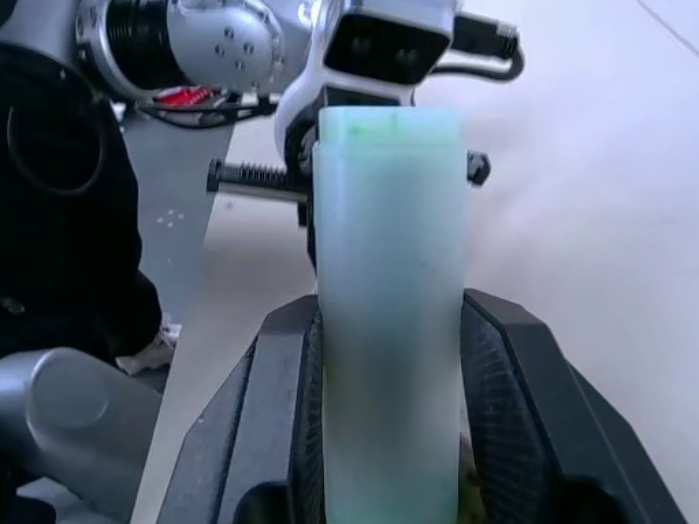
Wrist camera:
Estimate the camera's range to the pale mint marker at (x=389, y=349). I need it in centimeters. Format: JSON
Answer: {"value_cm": 8.9}
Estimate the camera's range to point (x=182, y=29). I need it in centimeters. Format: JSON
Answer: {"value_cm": 28.4}
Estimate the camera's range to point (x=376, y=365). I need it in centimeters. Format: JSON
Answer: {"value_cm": 9.0}
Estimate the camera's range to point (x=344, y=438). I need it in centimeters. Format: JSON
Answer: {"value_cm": 9.2}
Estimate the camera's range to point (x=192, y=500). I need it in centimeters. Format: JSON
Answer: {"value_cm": 5.7}
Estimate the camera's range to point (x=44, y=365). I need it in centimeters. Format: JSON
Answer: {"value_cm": 38.2}
